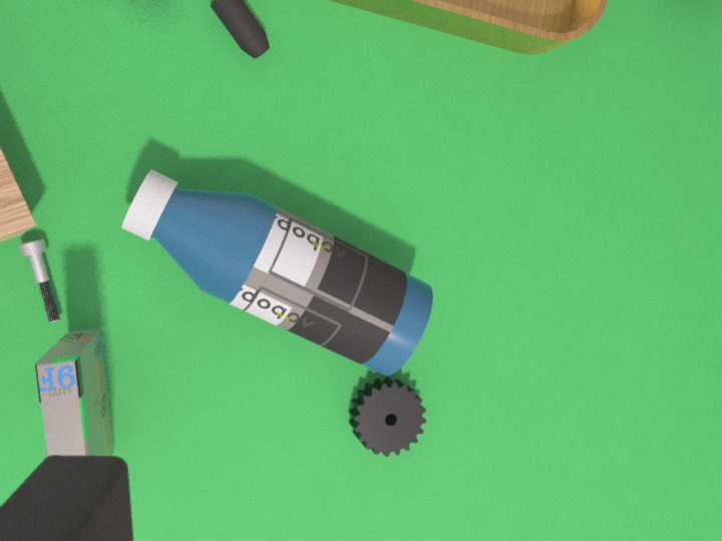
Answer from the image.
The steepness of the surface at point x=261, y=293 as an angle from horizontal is 32 deg.
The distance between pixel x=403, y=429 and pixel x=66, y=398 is 17.4 centimeters.
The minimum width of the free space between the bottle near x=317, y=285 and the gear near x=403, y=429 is 1.0 centimeters.
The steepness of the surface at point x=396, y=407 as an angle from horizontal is 0 deg.
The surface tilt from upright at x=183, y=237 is 57 deg.
